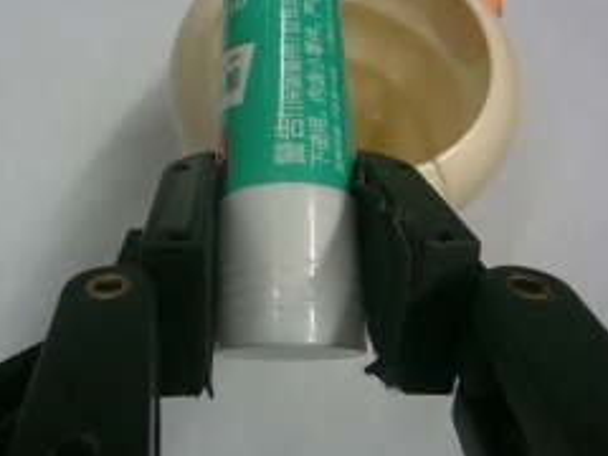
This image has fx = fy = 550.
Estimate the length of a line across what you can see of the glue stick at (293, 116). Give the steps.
Actual size ≈ 2.3 cm
Opposite edges: (220, 121), (347, 114)
Apparent size = sqrt((347 - 220)^2 + (121 - 114)^2) = 127 px
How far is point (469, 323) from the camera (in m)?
0.074
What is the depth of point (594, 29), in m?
0.277
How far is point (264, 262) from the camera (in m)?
0.088
